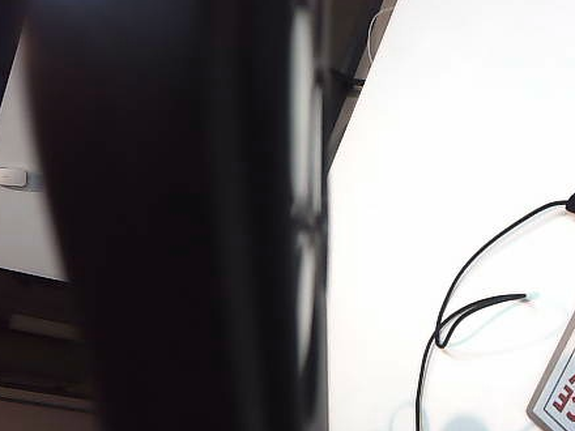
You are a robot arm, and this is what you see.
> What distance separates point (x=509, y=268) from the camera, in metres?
About 0.46 metres
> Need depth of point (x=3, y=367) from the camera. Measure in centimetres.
About 357 centimetres
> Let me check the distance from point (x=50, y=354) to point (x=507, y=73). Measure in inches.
About 140 inches
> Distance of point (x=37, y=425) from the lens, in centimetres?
About 356 centimetres
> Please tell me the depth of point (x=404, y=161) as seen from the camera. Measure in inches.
About 26 inches
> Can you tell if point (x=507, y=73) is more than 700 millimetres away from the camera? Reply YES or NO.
NO
